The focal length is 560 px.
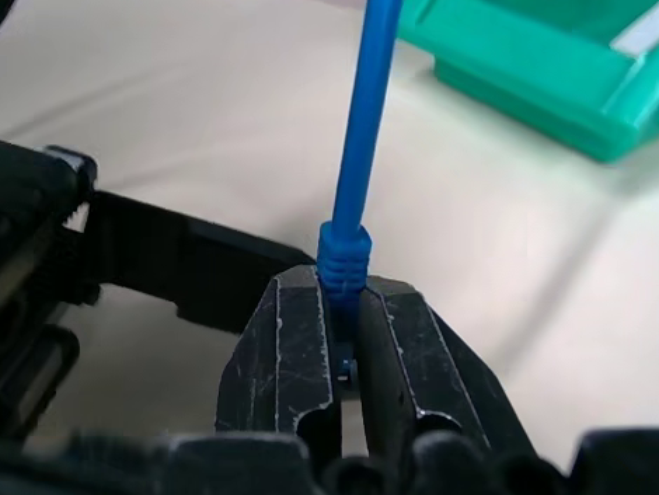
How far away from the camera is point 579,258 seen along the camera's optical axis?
178 mm

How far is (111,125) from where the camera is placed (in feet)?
0.736

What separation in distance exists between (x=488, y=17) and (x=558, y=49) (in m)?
0.033

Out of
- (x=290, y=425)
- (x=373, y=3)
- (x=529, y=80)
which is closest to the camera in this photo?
(x=290, y=425)

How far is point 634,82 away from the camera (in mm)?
190

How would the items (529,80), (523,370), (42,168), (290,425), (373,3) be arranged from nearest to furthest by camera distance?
(290,425), (373,3), (42,168), (523,370), (529,80)

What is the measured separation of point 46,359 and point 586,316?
140 millimetres

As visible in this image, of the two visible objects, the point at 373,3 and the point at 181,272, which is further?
the point at 181,272

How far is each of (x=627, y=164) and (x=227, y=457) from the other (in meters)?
0.212

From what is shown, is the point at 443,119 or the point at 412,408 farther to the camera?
the point at 443,119

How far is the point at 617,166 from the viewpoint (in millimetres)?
220

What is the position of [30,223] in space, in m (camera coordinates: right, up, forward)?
(-0.054, 0.004, 0.097)

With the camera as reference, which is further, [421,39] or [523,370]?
[421,39]

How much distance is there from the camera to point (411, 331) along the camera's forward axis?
0.082 m

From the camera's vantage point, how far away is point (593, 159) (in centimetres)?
22.4

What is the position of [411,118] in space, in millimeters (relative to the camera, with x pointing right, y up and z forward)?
(35, 55, 243)

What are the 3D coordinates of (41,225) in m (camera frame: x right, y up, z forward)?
(-0.055, 0.004, 0.102)

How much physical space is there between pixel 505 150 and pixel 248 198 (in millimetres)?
104

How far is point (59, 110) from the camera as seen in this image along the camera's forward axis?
23.2cm

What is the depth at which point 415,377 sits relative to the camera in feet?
0.236

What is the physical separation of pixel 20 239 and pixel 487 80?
191mm

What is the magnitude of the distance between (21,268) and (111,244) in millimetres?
31

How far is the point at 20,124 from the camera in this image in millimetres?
223
